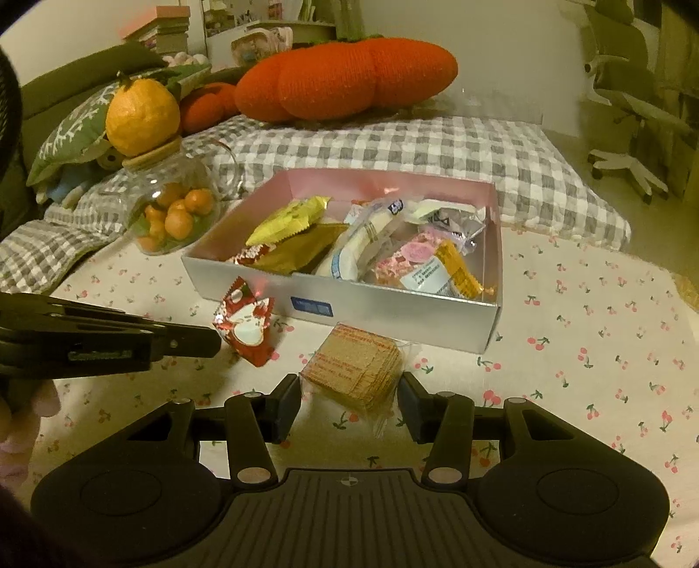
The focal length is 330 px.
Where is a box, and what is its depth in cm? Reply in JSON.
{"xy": [459, 324], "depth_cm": 19.5}
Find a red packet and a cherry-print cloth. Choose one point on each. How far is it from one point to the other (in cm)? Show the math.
Red packet: at (241, 318), depth: about 21.5 cm
Cherry-print cloth: at (593, 338), depth: about 20.3 cm
Difference across the image: about 26.6 cm
Depth difference = 21.5 - 20.3 = 1.2 cm
Distance = sqrt(difference across the image^2 + depth difference^2) = sqrt(26.6^2 + 1.2^2) = 26.6 cm
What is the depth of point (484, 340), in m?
0.197
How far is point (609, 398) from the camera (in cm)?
16.5
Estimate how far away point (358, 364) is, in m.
0.133
